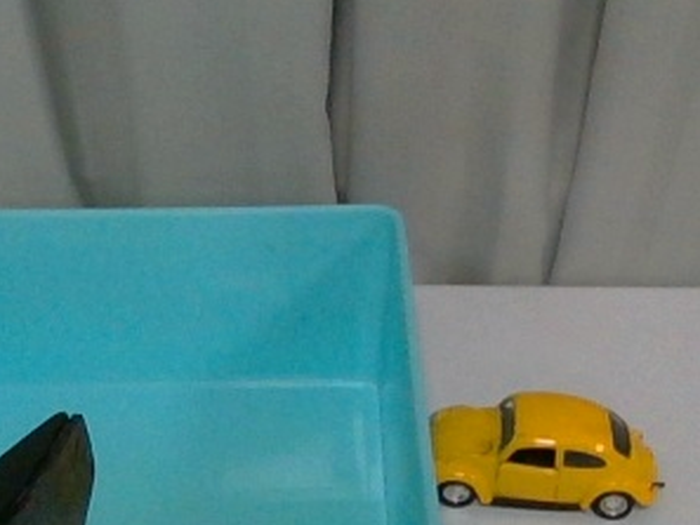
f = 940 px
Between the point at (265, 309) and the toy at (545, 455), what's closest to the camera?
The toy at (545, 455) is closer.

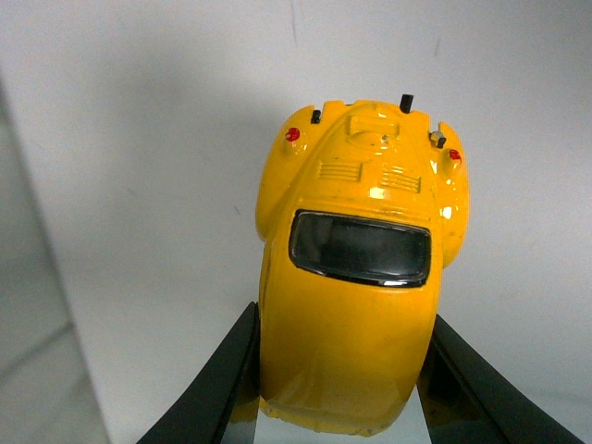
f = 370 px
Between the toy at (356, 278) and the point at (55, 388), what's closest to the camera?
The toy at (356, 278) is closer.

